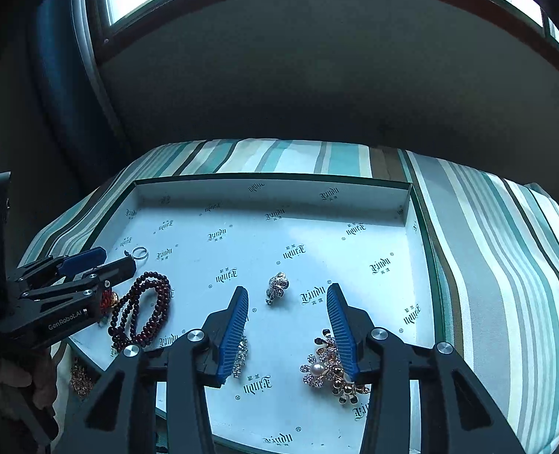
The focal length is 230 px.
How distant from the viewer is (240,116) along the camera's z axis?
22.60 inches

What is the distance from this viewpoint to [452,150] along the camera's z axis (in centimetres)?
45.8

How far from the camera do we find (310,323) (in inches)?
5.70

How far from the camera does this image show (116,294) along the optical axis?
17.4 centimetres

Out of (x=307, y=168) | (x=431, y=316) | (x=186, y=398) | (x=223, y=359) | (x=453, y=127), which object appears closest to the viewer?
(x=186, y=398)

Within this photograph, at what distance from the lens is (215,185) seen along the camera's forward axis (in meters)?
0.232

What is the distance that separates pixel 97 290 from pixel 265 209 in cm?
17.0

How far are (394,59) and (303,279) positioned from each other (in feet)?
1.700

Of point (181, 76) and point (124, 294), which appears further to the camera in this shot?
point (181, 76)

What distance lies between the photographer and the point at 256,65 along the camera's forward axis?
45.5cm

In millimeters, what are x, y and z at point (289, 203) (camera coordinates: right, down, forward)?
(10, -23, 222)

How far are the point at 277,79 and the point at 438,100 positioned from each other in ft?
1.320

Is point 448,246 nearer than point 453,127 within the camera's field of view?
Yes

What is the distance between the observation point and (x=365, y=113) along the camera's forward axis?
1.585 feet

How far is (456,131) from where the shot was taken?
0.416 metres

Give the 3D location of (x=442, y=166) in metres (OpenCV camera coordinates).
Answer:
(0.255, -0.099, 0.280)

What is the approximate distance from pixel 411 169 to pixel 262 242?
23.8 centimetres
